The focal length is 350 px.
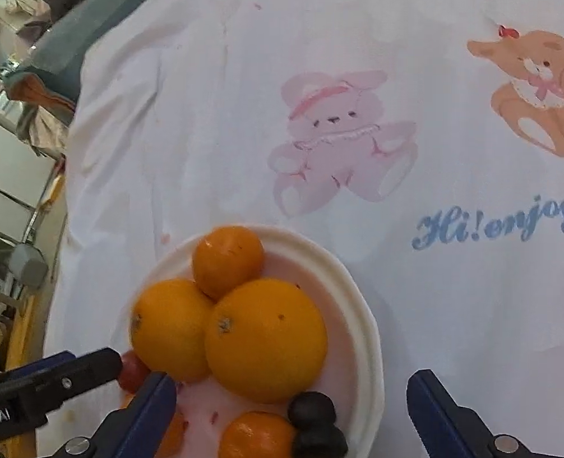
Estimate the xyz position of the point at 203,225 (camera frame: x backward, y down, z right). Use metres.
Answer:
(-0.260, -0.003, -0.060)

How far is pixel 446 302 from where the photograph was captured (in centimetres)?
15.0

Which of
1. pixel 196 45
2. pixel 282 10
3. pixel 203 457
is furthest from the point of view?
pixel 196 45

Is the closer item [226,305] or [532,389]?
[532,389]

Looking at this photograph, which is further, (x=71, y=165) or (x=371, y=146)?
(x=71, y=165)

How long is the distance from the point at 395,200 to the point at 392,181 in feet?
0.047

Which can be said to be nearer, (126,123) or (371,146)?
(371,146)

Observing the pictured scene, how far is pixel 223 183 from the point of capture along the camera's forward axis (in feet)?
0.877

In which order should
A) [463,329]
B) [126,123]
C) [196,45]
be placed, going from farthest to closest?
[196,45], [126,123], [463,329]

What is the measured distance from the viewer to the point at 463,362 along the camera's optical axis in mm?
133

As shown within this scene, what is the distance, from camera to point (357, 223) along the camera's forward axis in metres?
0.197

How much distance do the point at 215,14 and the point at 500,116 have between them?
495mm

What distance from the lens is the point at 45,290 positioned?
1.486 meters

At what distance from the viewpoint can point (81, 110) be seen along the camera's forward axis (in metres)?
0.400

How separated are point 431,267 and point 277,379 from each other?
9.3cm

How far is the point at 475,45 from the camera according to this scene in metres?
0.217

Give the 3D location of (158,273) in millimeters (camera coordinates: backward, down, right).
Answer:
(-238, 30, -89)

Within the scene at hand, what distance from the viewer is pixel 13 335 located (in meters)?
1.133

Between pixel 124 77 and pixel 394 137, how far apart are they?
39.9 cm

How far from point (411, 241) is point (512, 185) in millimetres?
68

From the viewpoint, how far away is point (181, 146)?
32.1cm

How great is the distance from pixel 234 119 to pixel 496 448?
0.296 m

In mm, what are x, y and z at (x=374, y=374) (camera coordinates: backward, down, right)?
(-140, 64, 41)
